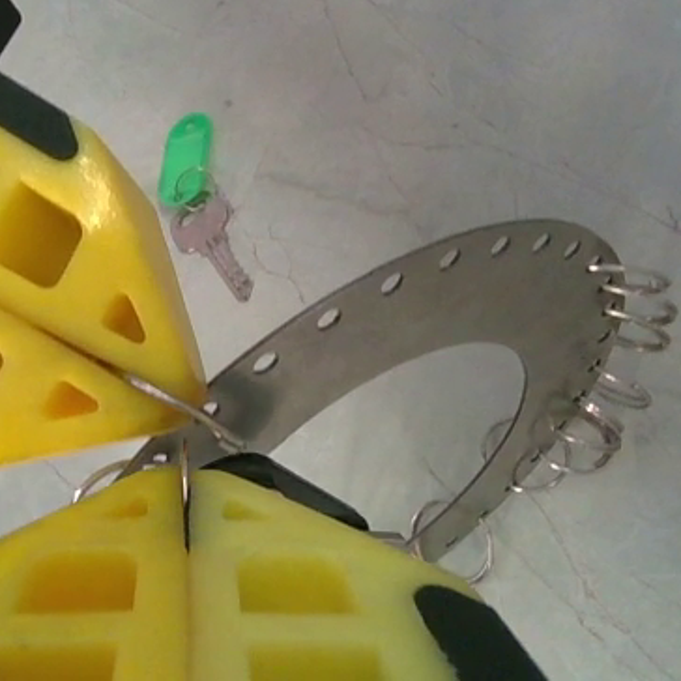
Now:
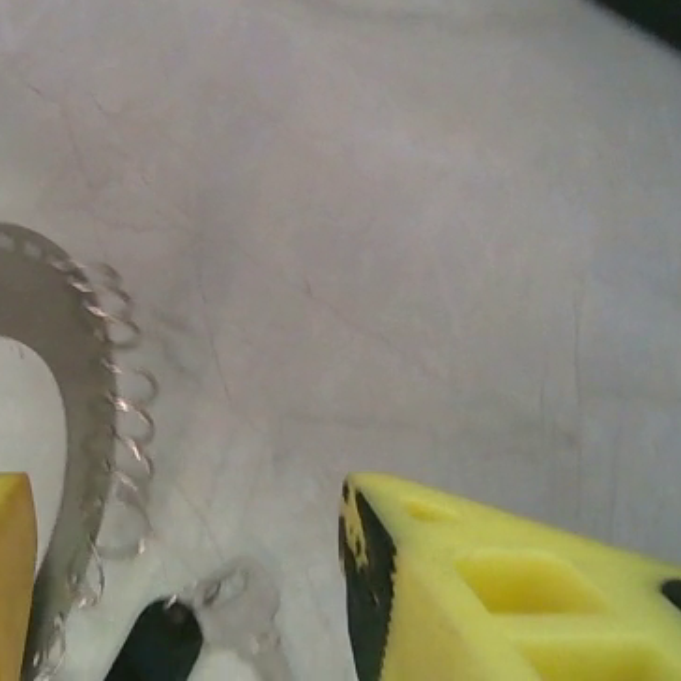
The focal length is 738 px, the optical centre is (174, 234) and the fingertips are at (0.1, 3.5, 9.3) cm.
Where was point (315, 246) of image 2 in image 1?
out of view
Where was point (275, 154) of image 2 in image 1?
[613, 39]
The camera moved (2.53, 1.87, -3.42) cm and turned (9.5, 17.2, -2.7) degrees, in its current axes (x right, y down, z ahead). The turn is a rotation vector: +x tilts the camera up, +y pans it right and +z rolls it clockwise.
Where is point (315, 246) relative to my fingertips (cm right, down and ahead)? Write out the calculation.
Match in image 1: out of view, so can't triangulate
Depth by eye ≈ 28.4 cm
Right of the camera = (x - centre x) * depth / focal length = (315 - 174) * 28.4 / 738 = 5.4 cm
Down from the camera = (y - centre y) * depth / focal length = (246 - 234) * 28.4 / 738 = 0.5 cm
From the fingertips = (right, down, depth) - fingertips = (5.4, 0.5, 28.4) - (0.1, 3.5, 9.3) = (5.3, -3.0, 19.1) cm
Would the fingertips close on that exact spot? no
